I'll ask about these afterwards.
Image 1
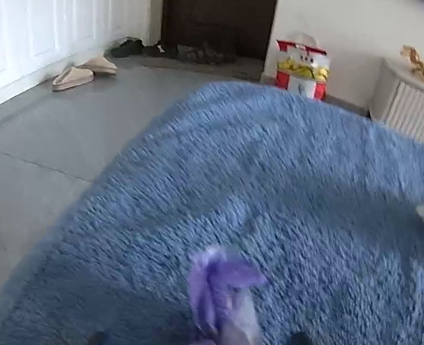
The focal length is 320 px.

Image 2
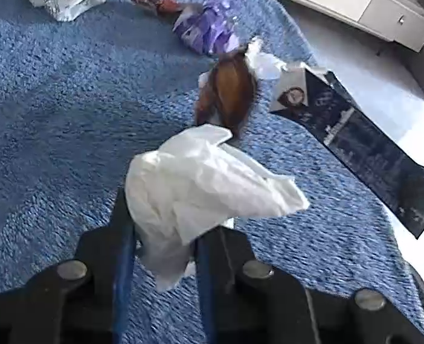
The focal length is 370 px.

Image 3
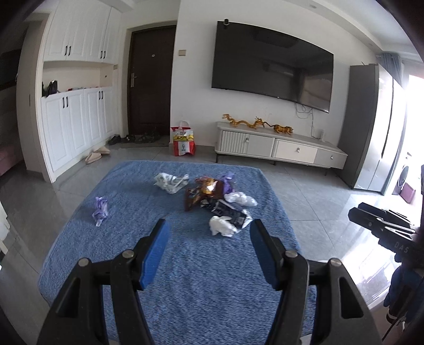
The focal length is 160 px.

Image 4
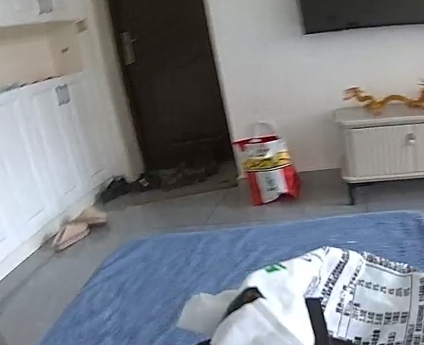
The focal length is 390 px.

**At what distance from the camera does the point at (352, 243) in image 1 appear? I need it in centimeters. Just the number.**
18.2

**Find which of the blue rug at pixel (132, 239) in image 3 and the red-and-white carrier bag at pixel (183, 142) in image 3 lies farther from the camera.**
red-and-white carrier bag

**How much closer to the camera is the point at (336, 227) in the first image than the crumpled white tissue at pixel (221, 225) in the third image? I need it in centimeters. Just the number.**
14.0

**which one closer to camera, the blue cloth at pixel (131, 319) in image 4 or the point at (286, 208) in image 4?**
blue cloth at pixel (131, 319) in image 4

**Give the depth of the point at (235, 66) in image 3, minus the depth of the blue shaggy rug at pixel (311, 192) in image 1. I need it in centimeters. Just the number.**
123.6

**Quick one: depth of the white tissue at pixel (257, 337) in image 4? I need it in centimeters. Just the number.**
8.1

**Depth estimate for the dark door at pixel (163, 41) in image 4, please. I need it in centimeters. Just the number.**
271.2

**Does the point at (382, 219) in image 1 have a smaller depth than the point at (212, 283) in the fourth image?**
yes

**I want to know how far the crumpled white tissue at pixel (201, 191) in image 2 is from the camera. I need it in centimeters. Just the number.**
10.6

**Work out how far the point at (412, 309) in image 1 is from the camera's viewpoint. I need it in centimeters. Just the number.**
14.5

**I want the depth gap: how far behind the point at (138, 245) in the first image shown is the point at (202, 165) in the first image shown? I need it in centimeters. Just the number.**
6.7

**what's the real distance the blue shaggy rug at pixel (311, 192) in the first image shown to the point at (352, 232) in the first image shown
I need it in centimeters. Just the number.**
4.1

